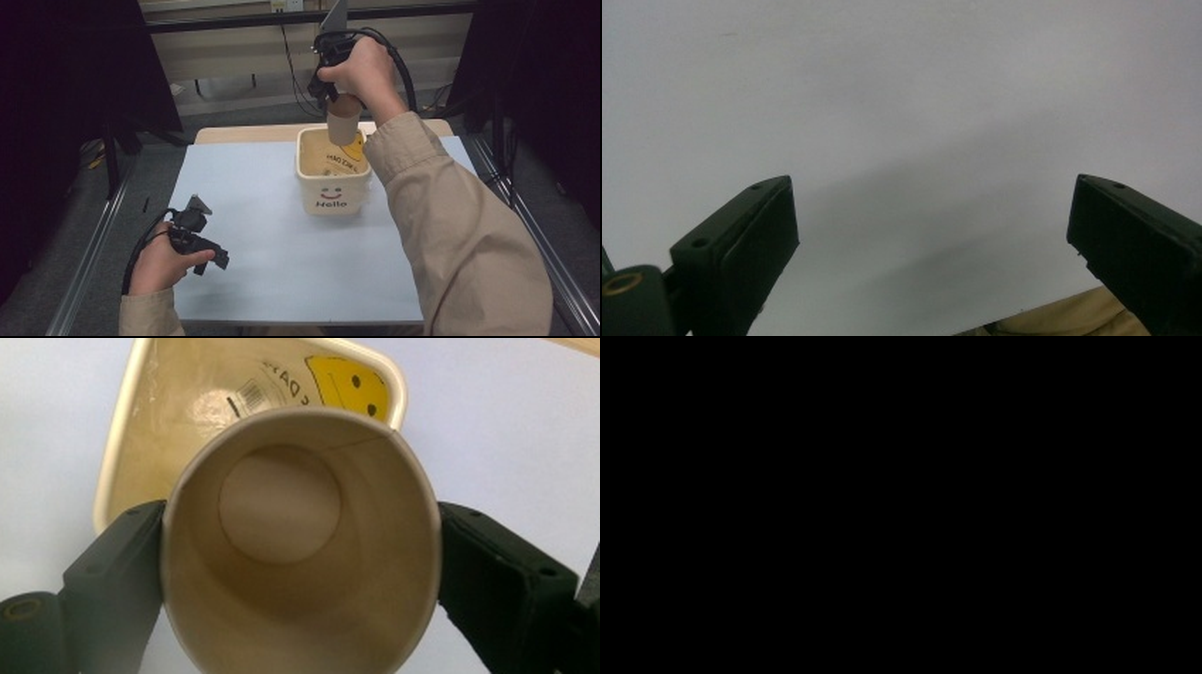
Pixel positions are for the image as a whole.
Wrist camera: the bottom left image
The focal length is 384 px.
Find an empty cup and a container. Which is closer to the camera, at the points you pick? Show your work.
Empty cup: at (300, 555), depth ≈ 16.8 cm
Container: at (122, 441), depth ≈ 21.8 cm
Comparison: 16.8 < 21.8
Closer: empty cup
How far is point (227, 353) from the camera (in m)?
0.299
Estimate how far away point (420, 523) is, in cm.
9.0
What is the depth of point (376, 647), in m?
0.090
